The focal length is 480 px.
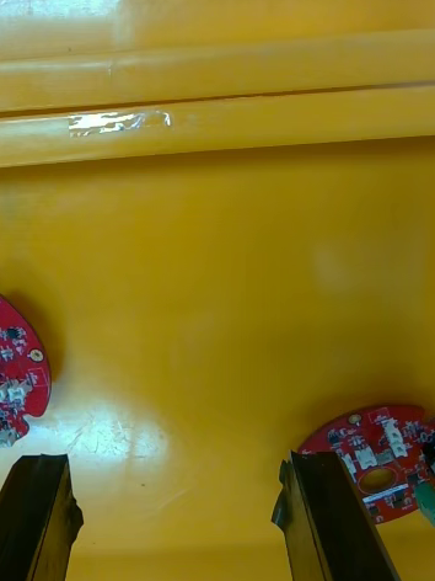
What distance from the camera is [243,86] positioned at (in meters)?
0.140

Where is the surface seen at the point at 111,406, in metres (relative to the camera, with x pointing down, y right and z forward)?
(0.059, -0.055, 0.252)

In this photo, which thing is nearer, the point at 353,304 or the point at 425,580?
the point at 353,304

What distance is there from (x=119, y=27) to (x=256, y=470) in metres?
0.231

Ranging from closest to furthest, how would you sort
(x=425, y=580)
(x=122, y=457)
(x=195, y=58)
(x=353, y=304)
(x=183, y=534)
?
(x=195, y=58)
(x=353, y=304)
(x=122, y=457)
(x=183, y=534)
(x=425, y=580)

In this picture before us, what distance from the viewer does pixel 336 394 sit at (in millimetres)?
260

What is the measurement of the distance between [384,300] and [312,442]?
0.264ft

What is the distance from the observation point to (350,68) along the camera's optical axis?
14.0 cm

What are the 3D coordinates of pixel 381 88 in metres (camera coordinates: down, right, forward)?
(-0.061, 0.050, 0.144)

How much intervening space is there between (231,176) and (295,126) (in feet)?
0.227

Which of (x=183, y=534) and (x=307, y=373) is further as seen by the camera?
(x=183, y=534)

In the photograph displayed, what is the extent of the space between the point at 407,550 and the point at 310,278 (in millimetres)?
183

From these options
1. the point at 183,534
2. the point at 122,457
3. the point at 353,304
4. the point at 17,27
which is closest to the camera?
the point at 17,27

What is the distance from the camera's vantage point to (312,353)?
249 mm

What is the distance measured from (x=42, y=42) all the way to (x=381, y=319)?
20.0 centimetres

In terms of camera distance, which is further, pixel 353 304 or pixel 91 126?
pixel 353 304

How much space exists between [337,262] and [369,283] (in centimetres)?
2.0

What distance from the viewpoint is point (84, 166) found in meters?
0.206

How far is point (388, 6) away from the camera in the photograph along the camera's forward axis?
191 mm

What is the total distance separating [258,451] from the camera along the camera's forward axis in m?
0.270

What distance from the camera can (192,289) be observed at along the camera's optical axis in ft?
0.758

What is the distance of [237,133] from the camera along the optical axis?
0.145m

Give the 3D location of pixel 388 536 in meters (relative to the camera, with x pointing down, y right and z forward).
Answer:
(0.140, 0.098, 0.299)
